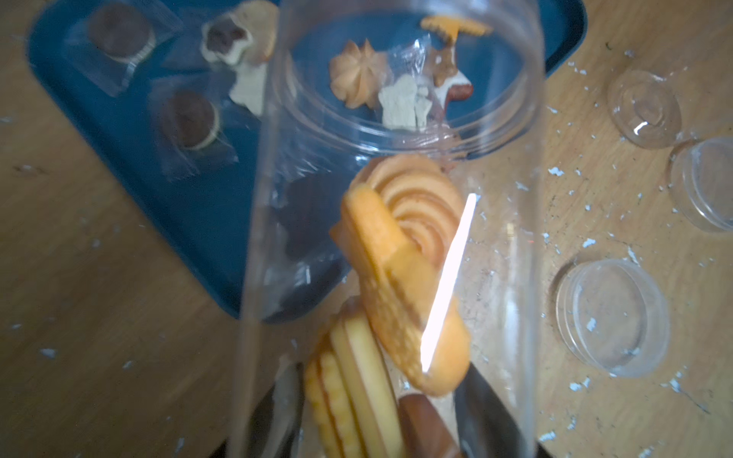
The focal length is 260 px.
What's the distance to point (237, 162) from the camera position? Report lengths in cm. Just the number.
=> 15
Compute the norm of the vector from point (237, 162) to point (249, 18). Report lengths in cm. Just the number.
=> 9
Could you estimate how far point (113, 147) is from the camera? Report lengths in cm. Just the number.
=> 14
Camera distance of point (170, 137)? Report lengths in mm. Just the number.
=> 148
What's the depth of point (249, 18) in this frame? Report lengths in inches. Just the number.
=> 6
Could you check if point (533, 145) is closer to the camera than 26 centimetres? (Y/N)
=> Y
